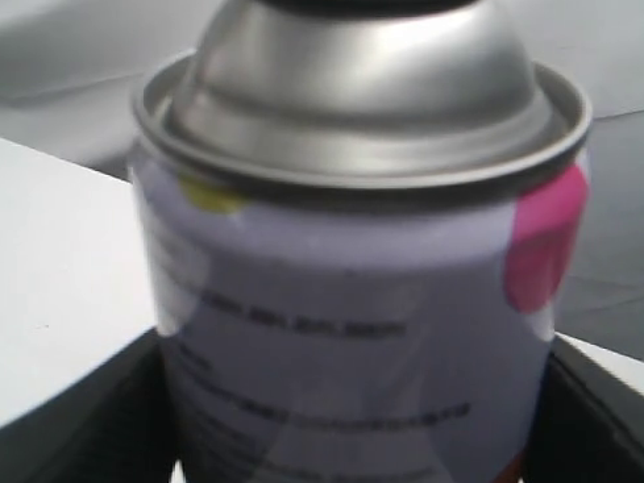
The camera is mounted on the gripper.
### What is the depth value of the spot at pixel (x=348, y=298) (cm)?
About 6.7 cm

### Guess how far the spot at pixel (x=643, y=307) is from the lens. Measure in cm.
About 79.6 cm

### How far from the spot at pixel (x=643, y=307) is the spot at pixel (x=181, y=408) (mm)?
About 818 mm

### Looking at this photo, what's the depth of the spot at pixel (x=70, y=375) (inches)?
About 19.9 in

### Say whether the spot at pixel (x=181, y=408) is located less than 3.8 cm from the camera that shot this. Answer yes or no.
No

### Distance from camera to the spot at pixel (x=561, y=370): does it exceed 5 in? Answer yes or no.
No

